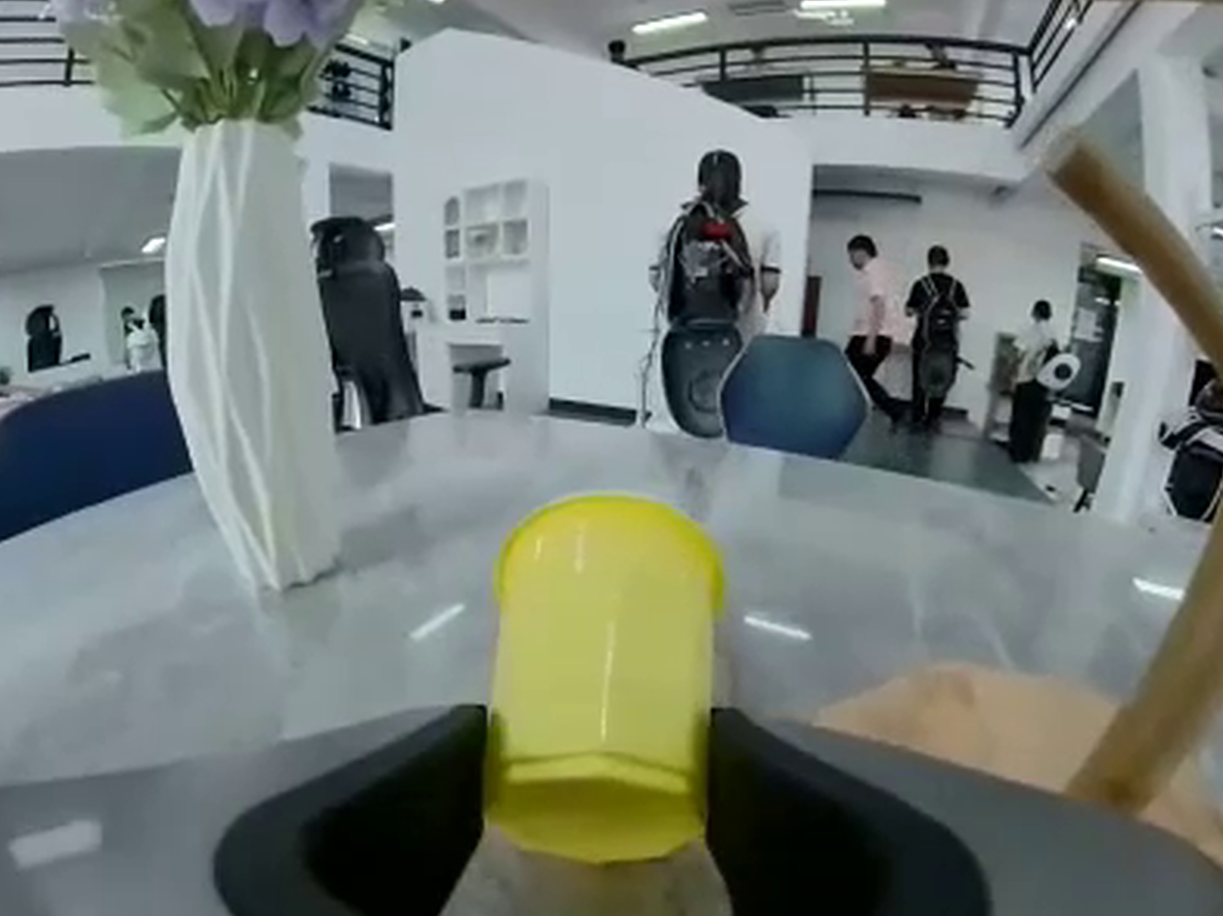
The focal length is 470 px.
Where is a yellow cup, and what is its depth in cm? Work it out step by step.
Pixel: (609, 588)
Edges: (495, 674), (709, 684)
Size in pixels = √((709 − 495)² + (684 − 674)²) = 214 px
Real size ≈ 4.8 cm
Distance from the camera = focal length × real size / size in pixels = 470 × 4.8 / 214 = 10.5 cm
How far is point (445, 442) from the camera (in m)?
0.45
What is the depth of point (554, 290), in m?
3.68
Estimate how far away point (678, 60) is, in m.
4.03
